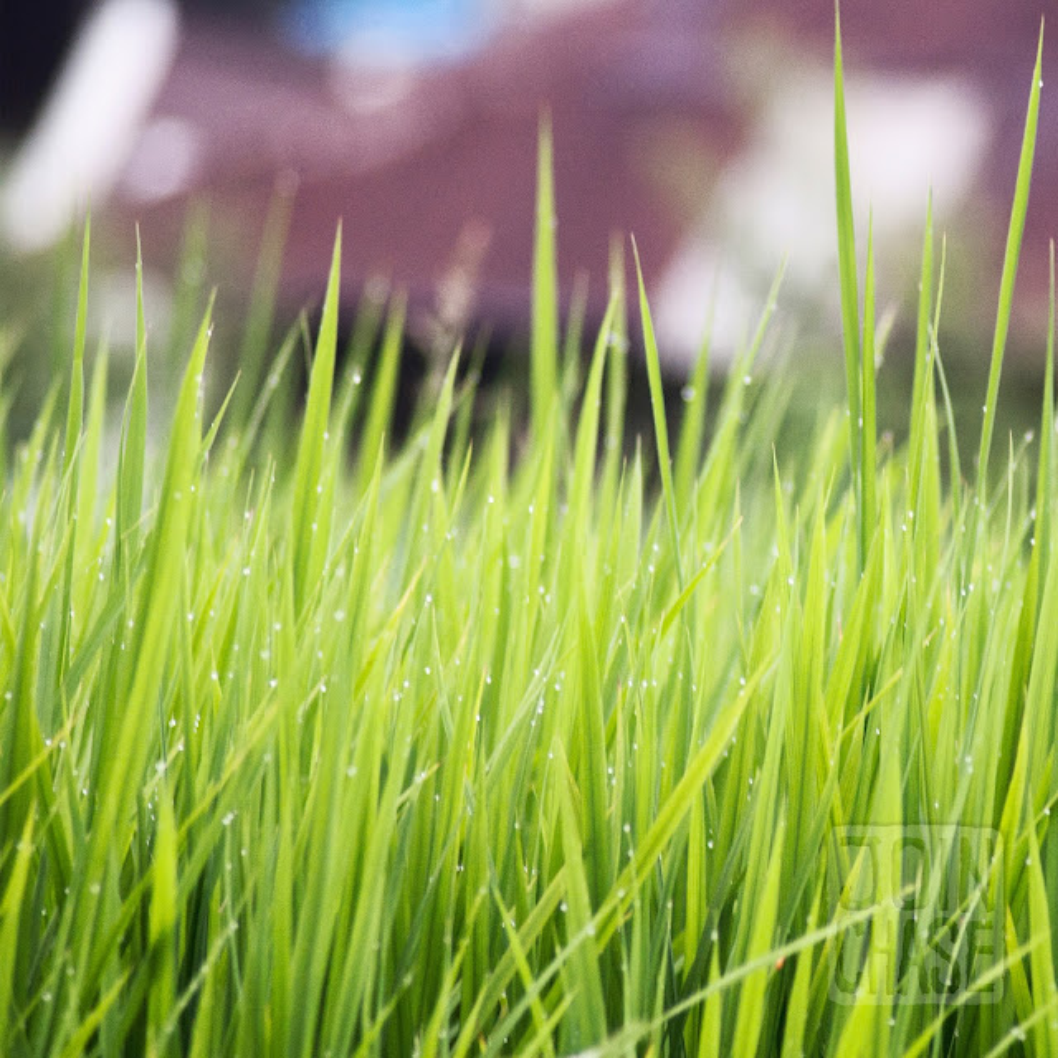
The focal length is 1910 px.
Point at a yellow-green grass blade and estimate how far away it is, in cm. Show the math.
Location: (1010, 275)
Endpoints: (981, 513), (1040, 27)
Span in the image = sqrt((1040 - 981)^2 + (513 - 27)^2) = 490 px
True span ≈ 17.0 cm
Depth = focal length * true span / span in the image = 1910 * 17.0 / 490 = 66.3 cm
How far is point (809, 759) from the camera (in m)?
0.628
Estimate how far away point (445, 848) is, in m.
0.610
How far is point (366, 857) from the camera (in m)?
0.585
